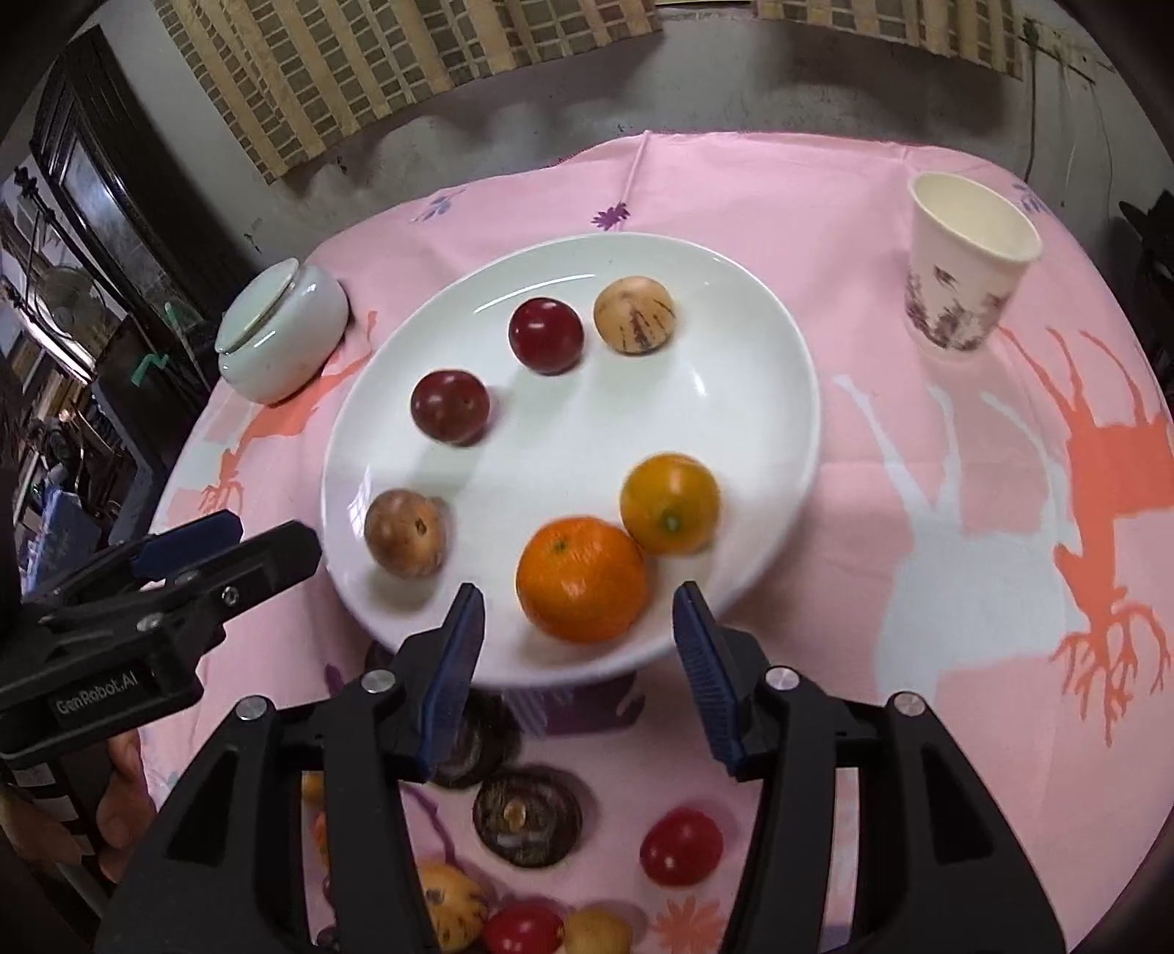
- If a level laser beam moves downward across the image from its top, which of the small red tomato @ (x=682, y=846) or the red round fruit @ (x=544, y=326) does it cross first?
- The red round fruit.
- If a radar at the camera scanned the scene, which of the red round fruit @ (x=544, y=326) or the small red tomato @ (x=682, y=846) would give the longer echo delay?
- The red round fruit.
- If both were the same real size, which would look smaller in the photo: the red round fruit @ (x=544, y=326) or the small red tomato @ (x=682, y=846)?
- The red round fruit.
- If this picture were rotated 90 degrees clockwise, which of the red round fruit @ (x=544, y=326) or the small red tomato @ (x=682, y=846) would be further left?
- The small red tomato.
